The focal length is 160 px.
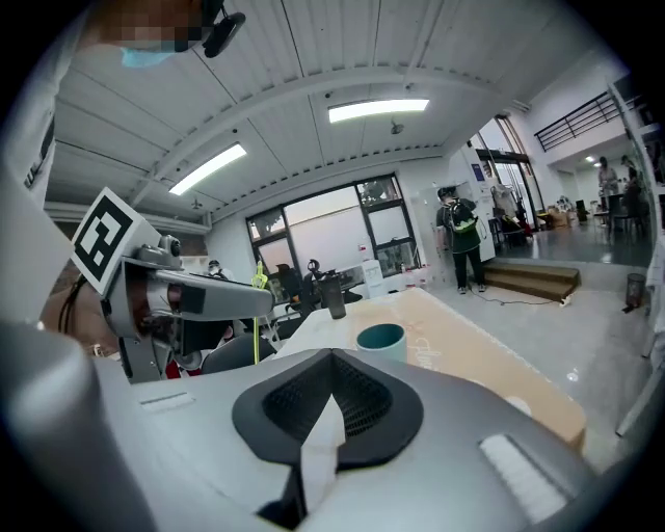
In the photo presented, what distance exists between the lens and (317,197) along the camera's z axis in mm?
3231

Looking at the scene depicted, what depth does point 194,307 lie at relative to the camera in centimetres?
9.8

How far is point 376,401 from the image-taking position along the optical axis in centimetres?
6.8

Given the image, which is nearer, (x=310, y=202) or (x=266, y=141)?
(x=266, y=141)

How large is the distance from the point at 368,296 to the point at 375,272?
0.563 meters

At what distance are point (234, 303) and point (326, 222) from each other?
3313 mm

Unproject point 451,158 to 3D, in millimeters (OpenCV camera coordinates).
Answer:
(2636, -2471, 2580)

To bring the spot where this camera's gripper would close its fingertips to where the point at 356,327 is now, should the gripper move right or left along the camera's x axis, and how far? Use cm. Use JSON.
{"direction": "right", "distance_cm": 9.4}

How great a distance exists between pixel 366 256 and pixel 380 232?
0.853m

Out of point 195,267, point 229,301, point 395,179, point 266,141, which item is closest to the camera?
point 229,301

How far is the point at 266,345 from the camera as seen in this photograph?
0.825m

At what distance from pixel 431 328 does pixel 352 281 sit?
2.949 meters

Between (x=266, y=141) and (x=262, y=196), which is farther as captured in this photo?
(x=262, y=196)

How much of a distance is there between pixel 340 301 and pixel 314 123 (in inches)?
89.90

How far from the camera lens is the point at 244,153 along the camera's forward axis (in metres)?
1.432

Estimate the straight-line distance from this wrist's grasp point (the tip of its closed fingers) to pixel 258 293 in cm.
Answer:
7.2

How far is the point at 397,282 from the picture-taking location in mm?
2862

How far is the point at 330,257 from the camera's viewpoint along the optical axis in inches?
131.17

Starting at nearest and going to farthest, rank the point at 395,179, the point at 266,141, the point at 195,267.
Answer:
the point at 266,141, the point at 195,267, the point at 395,179

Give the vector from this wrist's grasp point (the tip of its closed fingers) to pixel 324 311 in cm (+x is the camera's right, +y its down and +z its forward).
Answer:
(-3.7, 17.4, 73.1)

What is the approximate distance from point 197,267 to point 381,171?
427.1cm

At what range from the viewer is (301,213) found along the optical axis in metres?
3.295

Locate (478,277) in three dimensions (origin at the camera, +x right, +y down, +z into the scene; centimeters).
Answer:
(230.7, 13.5, 197.4)

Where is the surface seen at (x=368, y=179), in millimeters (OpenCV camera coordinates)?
(765, -1949, 3091)

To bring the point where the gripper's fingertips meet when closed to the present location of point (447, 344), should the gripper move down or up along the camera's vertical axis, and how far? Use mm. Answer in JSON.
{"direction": "down", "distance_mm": 120}

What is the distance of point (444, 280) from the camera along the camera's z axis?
2436mm
